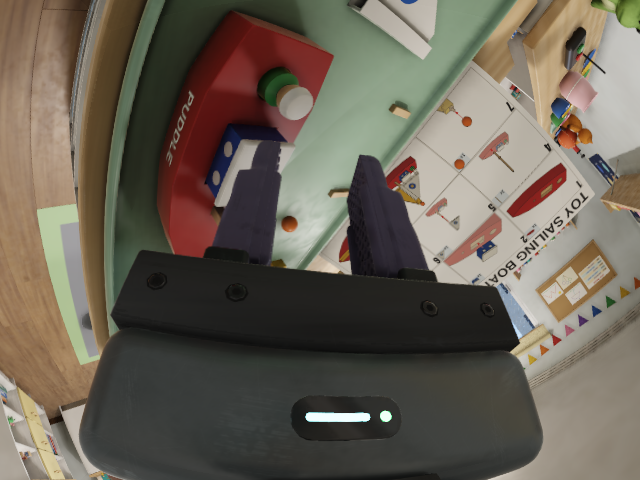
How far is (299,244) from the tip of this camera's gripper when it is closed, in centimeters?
34.8

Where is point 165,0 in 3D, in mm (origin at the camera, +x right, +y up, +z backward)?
(-82, 128, -115)

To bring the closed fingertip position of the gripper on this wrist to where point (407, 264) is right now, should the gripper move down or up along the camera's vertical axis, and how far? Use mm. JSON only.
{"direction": "down", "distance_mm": 41}

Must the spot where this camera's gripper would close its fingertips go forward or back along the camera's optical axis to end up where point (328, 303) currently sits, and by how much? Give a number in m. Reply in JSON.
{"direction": "back", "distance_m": 0.086}

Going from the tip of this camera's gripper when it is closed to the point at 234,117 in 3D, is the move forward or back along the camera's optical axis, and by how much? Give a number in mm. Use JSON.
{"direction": "forward", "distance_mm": 29}

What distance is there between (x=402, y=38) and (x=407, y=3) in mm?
33

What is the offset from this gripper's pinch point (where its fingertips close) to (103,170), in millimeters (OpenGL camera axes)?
(-154, 17, -32)

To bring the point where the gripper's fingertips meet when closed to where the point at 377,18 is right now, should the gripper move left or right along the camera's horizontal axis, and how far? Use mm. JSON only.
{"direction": "right", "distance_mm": 46}

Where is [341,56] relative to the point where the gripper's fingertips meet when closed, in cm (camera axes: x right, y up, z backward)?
(2.0, 12.0, -7.8)

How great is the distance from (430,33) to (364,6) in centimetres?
10.8

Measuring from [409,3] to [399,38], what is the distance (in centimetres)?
3.4

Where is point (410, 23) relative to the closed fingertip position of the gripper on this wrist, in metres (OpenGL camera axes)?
(0.082, 0.159, -0.070)

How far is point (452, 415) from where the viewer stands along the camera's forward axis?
4.8cm

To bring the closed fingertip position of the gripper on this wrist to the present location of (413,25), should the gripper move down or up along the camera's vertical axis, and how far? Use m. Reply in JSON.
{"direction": "up", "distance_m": 0.160}

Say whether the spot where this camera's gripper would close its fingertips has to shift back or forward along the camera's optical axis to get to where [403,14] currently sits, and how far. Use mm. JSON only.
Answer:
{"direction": "forward", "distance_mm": 57}

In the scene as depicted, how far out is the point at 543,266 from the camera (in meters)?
2.591

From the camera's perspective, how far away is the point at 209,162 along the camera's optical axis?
0.643ft

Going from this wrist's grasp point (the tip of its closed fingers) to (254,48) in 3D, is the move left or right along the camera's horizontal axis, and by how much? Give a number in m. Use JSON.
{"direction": "left", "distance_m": 0.034}

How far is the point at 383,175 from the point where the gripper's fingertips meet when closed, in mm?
36

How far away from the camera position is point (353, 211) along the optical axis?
5.60 inches
